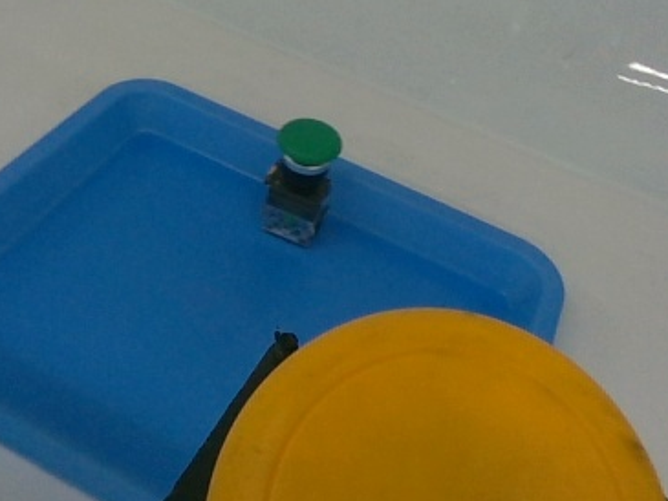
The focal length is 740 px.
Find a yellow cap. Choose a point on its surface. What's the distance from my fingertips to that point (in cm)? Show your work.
Where the fingertips would meet: at (388, 365), depth ≈ 10.1 cm
Yellow cap: at (429, 469), depth ≈ 6.2 cm
Forward = object depth - fingertip depth = 6.2 - 10.1 = -3.9 cm
Right of the fingertips ≈ 0.0 cm
Down from the fingertips ≈ 0.0 cm
Straight-line distance = sqrt(forward^2 + right^2 + down^2) = sqrt((-3.9)^2 + 0.0^2 + 0.0^2) = 3.9 cm
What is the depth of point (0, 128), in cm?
50.8
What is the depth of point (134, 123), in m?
0.514
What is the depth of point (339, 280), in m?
0.458
